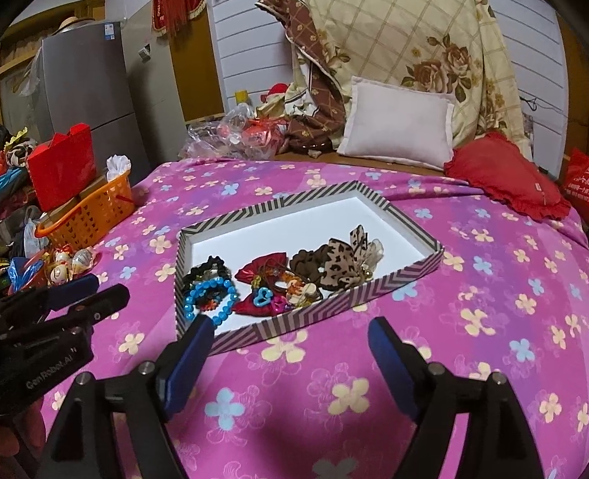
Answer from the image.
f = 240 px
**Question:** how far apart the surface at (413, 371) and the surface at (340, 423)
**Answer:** about 13.7 cm

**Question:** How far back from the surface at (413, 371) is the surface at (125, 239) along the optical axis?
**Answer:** about 37.8 cm

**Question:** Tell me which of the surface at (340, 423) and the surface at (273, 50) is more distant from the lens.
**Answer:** the surface at (273, 50)

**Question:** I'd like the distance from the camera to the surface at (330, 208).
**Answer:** about 42.6 cm

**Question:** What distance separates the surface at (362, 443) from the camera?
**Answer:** about 13.8 cm

